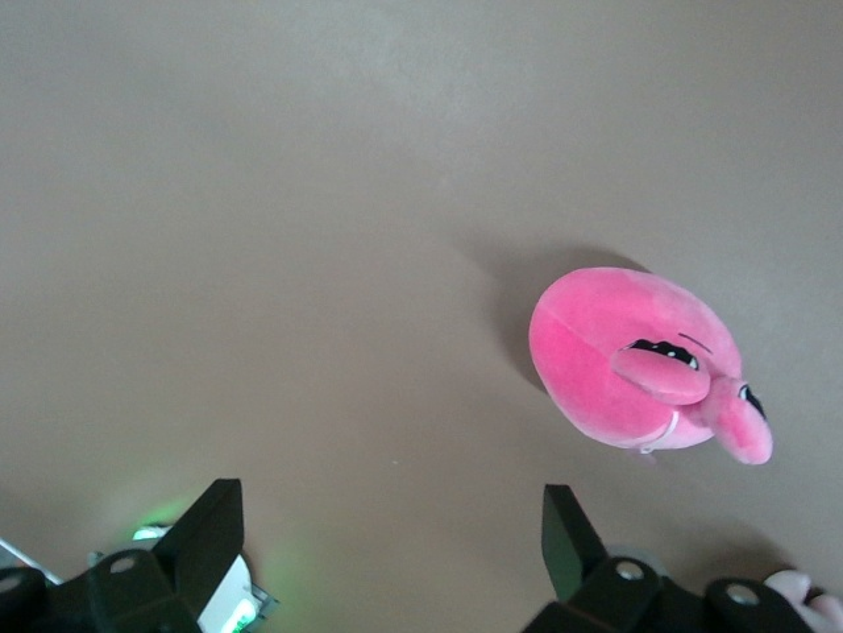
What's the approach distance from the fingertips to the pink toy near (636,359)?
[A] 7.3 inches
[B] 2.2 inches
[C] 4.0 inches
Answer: [A] 7.3 inches
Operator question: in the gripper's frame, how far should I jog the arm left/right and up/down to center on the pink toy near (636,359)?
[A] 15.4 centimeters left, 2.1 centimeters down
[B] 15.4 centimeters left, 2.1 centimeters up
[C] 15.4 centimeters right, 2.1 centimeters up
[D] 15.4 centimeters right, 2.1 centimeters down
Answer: [C] 15.4 centimeters right, 2.1 centimeters up
